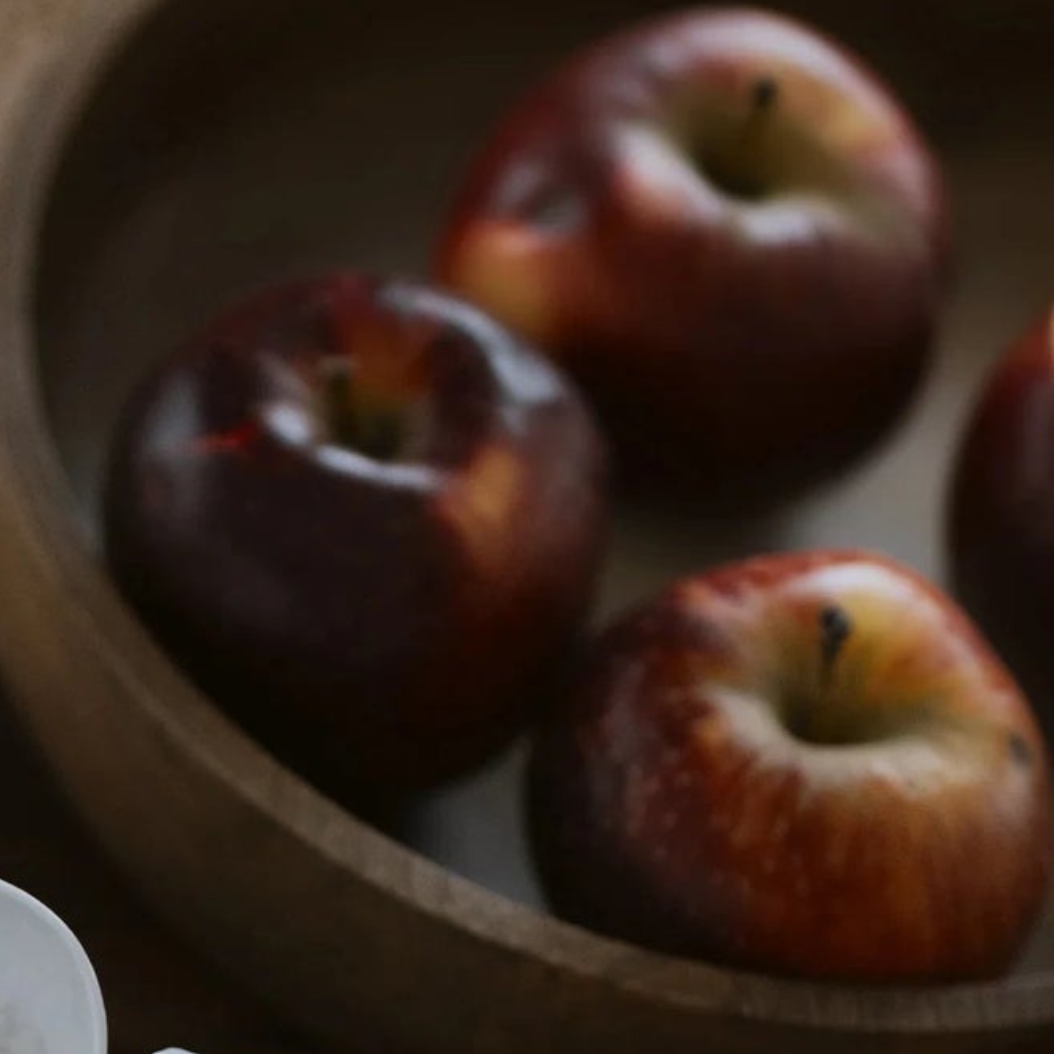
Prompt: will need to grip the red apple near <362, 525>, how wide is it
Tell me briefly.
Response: Measured across, the red apple near <362, 525> comes to 8.1 centimetres.

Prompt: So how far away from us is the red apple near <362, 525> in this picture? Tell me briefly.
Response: Seen from the camera, the red apple near <362, 525> lies at a depth of 69.3 centimetres.

